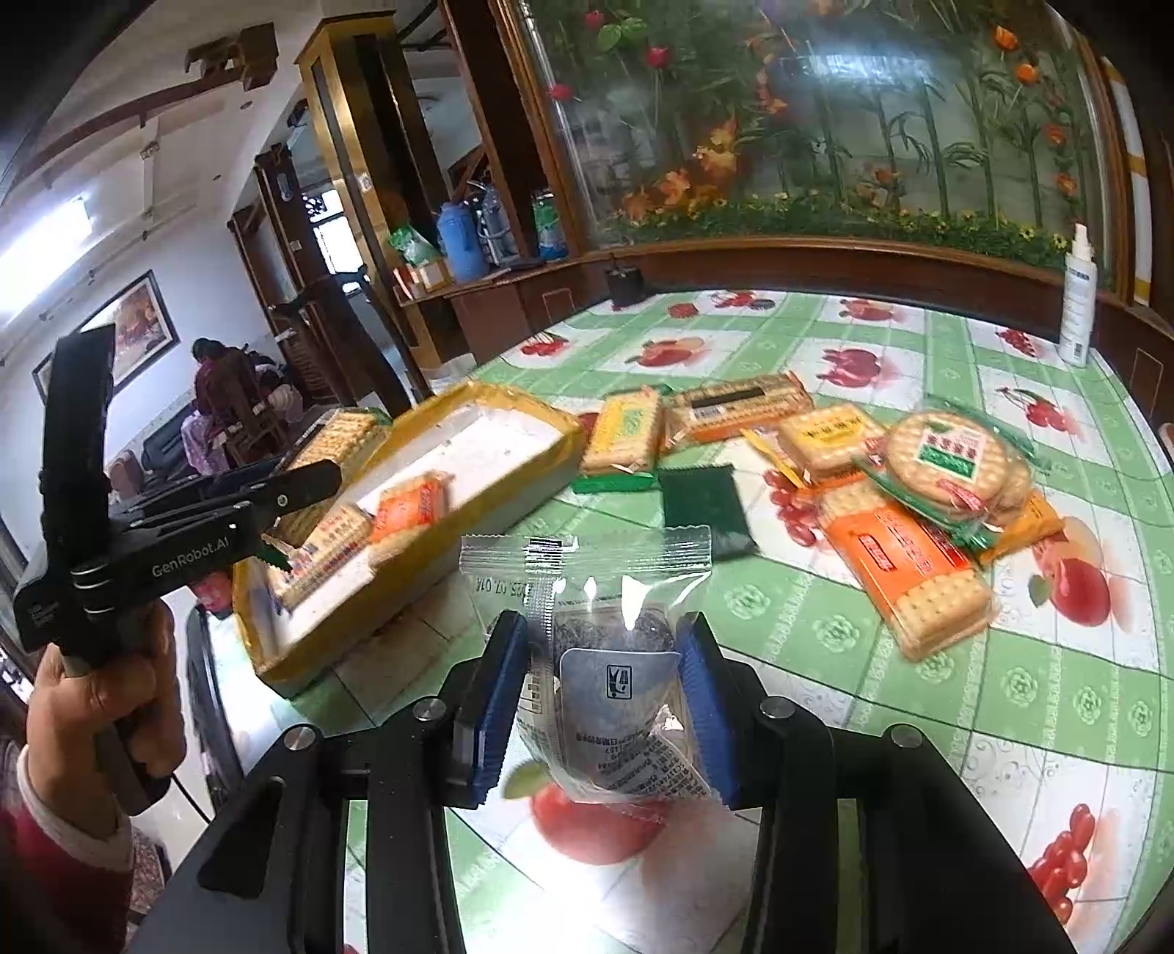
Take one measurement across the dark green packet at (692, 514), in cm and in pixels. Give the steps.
True size ≈ 4.7 cm
Edges: (664, 522), (740, 501)
Apparent size = √((740 − 664)² + (522 − 501)²) = 79 px
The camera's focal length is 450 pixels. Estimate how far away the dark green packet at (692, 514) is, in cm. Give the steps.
Depth = focal length × true size / apparent size = 450 × 4.7 / 79 = 26.8 cm
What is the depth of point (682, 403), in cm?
33.8
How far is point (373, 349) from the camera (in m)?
1.05
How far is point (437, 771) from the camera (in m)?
0.06
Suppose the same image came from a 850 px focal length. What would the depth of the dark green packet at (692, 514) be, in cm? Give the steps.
Depth = focal length × true size / apparent size = 850 × 4.7 / 79 = 50.6 cm
